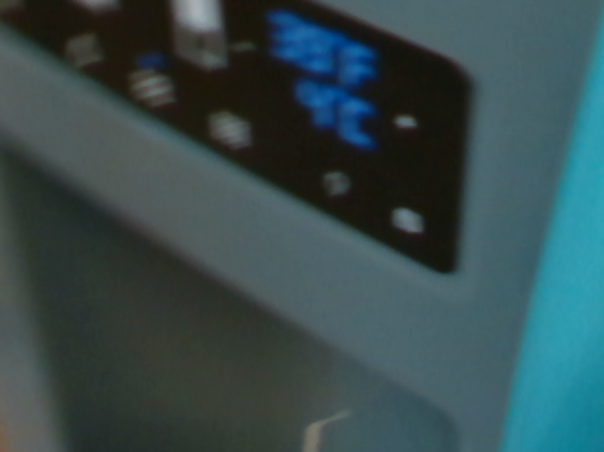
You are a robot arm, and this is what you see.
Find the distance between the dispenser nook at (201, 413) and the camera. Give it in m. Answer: 0.281
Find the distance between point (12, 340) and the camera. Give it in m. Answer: 0.251
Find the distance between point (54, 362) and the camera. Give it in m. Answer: 0.254
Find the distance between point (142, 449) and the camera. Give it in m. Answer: 0.284
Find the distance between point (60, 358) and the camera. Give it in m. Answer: 0.253
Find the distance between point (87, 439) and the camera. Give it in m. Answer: 0.274
